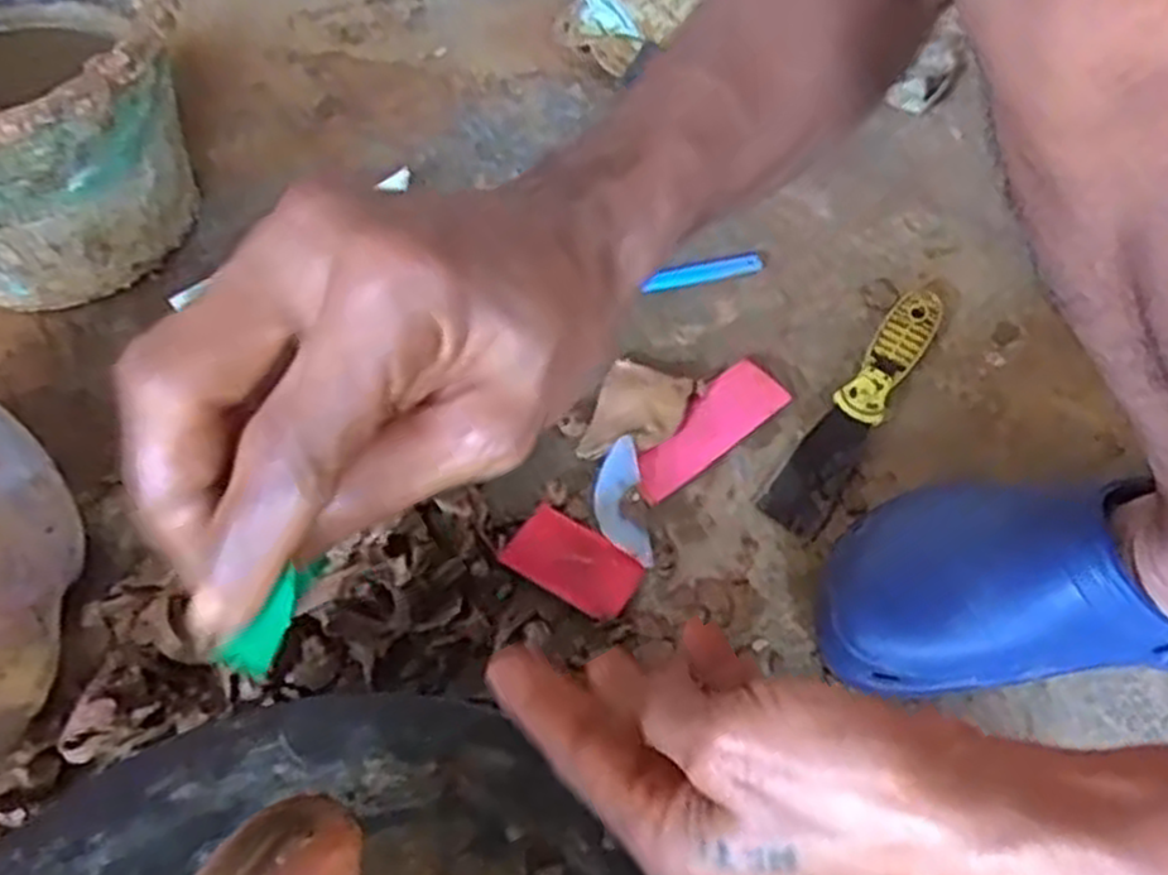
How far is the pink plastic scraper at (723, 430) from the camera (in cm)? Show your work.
Edge pixels: (638, 488), (776, 379)
Real size across the view ≈ 10.6 cm
Apparent size = √((776 − 638)² + (488 − 379)²) = 176 px
Focal length ≈ 950 px
Depth = focal length × real size / apparent size = 950 × 10.6 / 176 = 57.2 cm
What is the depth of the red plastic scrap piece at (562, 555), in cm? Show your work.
Edge pixels: (518, 530), (631, 598)
Real size across the view ≈ 7.3 cm
Apparent size = √((631 − 518)² + (598 − 530)²) = 132 px
Depth = focal length × real size / apparent size = 950 × 7.3 / 132 = 52.5 cm
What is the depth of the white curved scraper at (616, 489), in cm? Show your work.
Edge pixels: (623, 435), (643, 567)
Real size across the view ≈ 7.6 cm
Apparent size = √((643 − 623)² + (567 − 435)²) = 134 px
Depth = focal length × real size / apparent size = 950 × 7.6 / 134 = 53.9 cm
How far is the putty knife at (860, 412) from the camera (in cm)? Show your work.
Edge pixels: (940, 296), (781, 526)
Real size across the view ≈ 17.2 cm
Apparent size = √((940 − 781)² + (526 − 296)²) = 280 px
Depth = focal length × real size / apparent size = 950 × 17.2 / 280 = 58.4 cm
